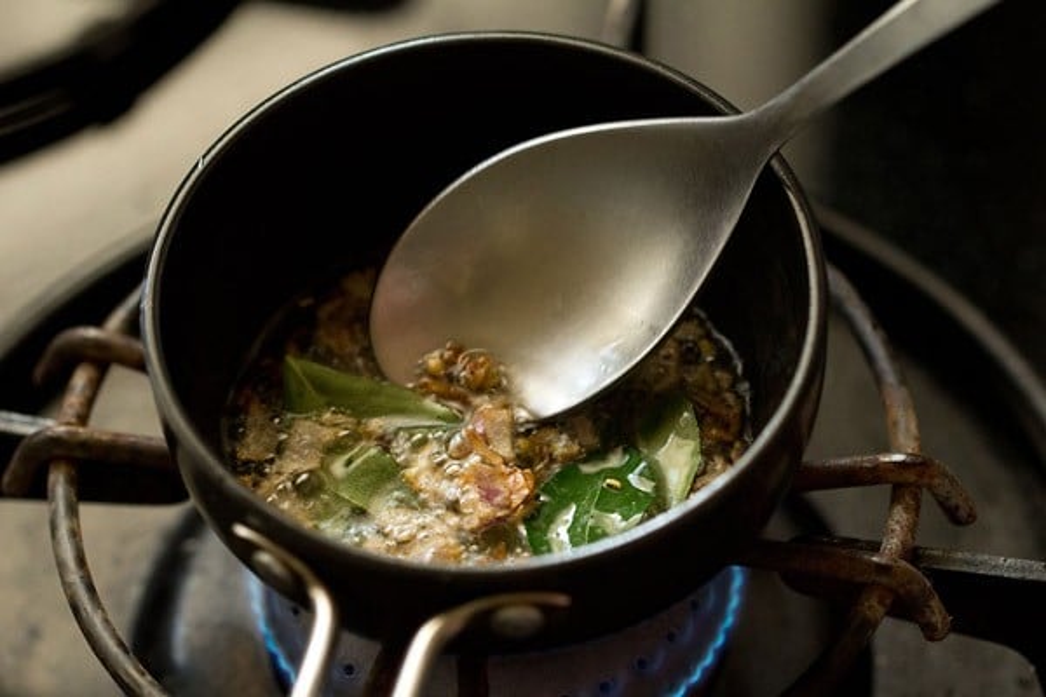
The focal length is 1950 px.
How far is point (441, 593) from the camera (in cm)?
28.6
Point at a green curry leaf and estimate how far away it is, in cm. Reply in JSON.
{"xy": [358, 396], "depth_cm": 36.2}
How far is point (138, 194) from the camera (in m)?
0.443
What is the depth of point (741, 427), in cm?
36.2
